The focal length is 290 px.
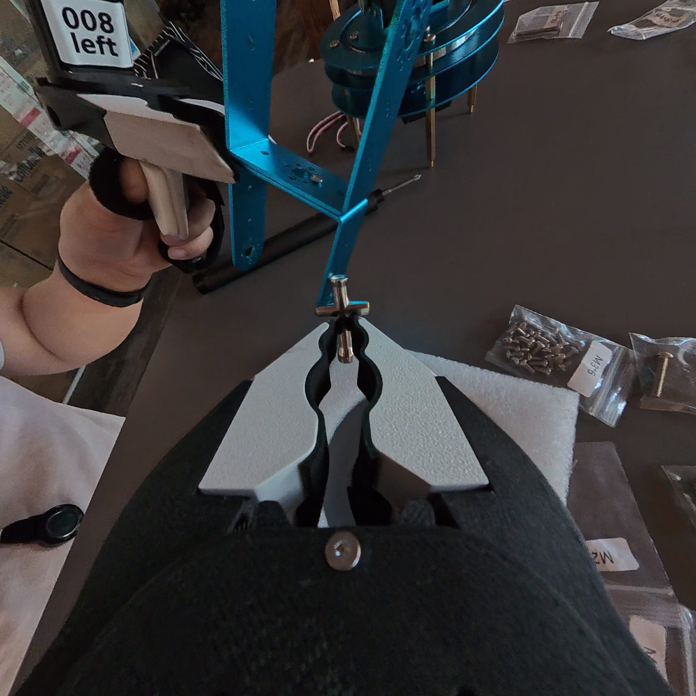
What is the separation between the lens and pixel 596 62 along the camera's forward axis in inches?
9.23

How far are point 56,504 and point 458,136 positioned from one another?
0.467 metres

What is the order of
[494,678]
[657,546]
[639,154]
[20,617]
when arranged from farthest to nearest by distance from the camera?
[20,617] → [639,154] → [657,546] → [494,678]

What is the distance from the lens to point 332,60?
194 millimetres

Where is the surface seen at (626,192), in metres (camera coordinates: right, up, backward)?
(0.171, 0.095, -0.179)

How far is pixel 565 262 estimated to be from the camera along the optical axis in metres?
0.170

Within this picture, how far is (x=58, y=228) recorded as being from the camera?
74.48 inches

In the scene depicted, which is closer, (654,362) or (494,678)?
(494,678)

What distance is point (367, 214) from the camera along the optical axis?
8.99 inches

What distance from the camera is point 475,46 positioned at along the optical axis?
173mm

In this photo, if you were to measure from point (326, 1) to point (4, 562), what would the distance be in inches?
144.74

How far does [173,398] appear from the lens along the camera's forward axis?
0.203 meters

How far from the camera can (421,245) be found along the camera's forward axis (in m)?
0.203

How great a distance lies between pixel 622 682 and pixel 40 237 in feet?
8.931

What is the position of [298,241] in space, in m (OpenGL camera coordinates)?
(-0.038, 0.082, -0.225)

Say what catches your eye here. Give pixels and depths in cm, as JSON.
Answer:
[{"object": "white foam block", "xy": [508, 406], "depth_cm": 13.8}, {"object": "black screwdriver", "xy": [286, 241], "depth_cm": 22.4}, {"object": "small silver cross-shaped wrench", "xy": [342, 307], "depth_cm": 13.4}]

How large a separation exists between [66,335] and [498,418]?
15.89 inches

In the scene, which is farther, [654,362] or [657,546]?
[654,362]
